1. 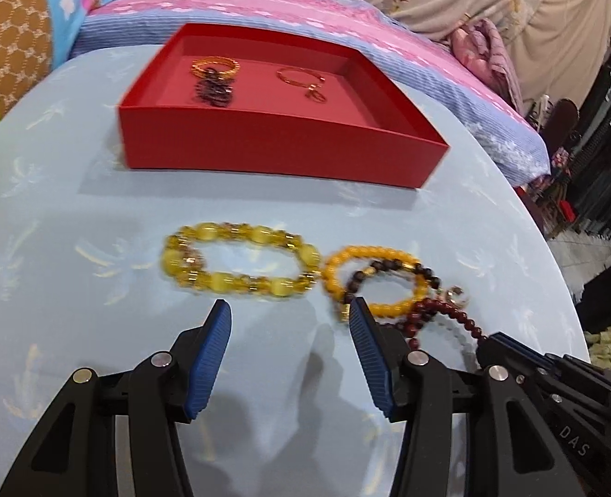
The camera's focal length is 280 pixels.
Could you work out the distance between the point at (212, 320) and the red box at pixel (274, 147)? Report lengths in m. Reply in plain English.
0.119 m or so.
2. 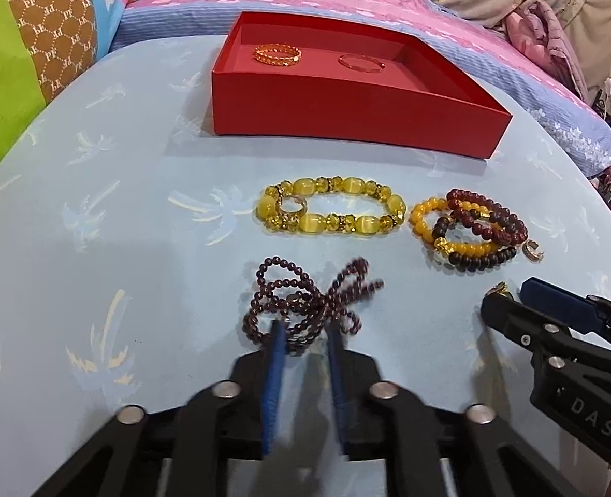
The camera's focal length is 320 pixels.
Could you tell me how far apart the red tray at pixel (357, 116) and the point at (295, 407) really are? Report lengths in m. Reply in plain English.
roughly 0.187 m
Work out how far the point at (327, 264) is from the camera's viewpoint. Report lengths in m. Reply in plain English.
The camera is 0.159 m from the point at (327, 264).
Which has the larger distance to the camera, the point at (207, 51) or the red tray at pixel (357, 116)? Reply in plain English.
The point at (207, 51) is more distant.
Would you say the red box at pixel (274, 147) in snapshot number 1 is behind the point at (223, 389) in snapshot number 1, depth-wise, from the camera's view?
yes
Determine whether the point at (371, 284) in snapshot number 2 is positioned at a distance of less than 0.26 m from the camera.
yes
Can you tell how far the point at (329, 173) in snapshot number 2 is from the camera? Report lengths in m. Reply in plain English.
Its depth is about 0.202 m.
